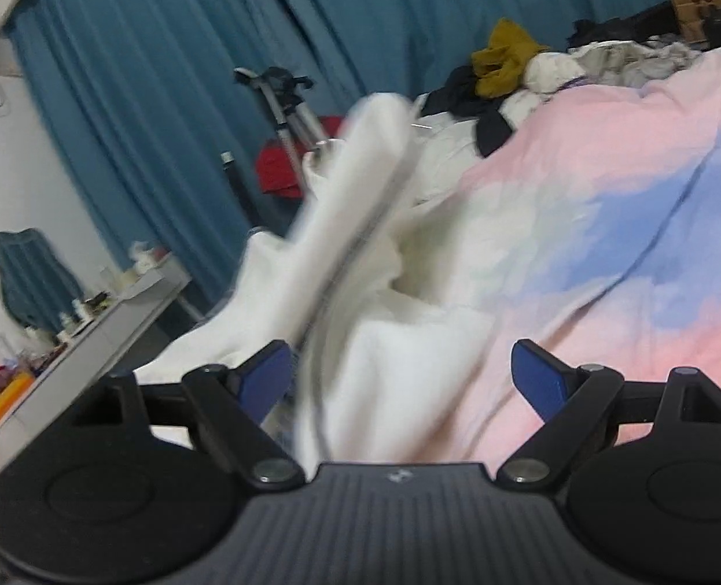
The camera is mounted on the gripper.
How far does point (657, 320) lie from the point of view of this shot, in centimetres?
It's about 23.1 cm away.
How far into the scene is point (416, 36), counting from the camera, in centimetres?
137.8 cm or so.
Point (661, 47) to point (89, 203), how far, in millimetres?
roughly 2657 mm
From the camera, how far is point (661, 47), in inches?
37.6 in.
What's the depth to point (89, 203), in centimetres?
195.8 cm.
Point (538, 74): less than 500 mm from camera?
No.
